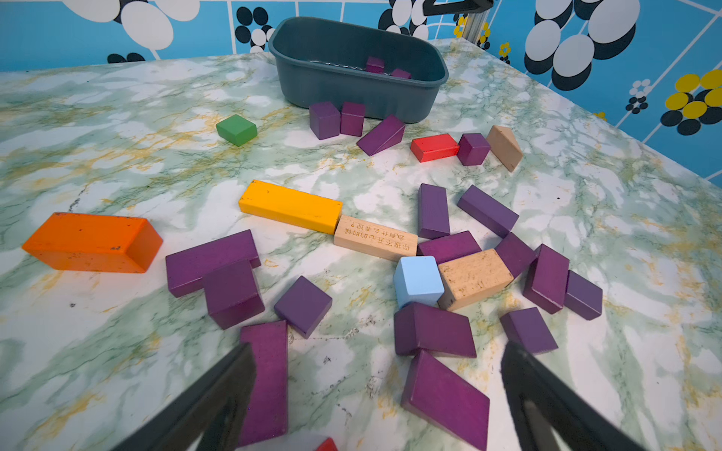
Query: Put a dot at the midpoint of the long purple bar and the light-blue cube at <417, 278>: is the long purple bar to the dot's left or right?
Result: left
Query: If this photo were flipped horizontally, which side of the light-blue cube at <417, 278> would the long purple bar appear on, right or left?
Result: right
